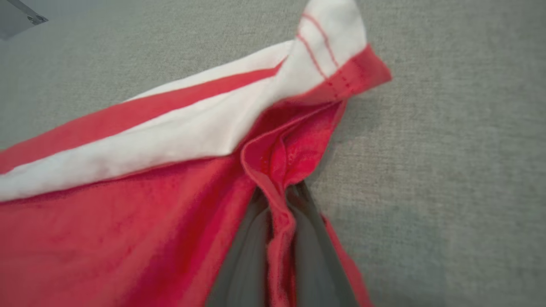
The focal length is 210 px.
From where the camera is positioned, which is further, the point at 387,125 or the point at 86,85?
the point at 86,85

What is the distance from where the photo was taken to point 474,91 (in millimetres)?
82

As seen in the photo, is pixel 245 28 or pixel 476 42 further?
pixel 245 28

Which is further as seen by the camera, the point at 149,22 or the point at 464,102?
the point at 149,22

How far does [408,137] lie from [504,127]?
0.113 ft

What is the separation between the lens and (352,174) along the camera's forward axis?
0.086 m

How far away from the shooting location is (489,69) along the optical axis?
0.272 ft

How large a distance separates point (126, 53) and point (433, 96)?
0.193 meters

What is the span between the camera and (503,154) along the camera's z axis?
0.072 m

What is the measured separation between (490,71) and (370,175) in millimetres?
67

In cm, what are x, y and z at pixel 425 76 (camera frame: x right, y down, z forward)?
(6.8, -3.4, 9.0)

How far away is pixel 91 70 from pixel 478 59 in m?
0.239

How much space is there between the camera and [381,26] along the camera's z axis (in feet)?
0.344

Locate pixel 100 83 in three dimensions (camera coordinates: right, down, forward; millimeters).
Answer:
(-123, -51, 146)

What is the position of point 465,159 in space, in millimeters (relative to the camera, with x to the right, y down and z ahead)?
(72, 2, 75)

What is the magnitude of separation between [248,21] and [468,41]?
0.115 m

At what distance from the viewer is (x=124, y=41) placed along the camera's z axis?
6.16 inches

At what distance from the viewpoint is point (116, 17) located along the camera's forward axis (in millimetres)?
172

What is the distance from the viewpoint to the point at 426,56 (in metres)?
0.093

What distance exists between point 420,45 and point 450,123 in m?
0.042

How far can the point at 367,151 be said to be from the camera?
0.087 meters
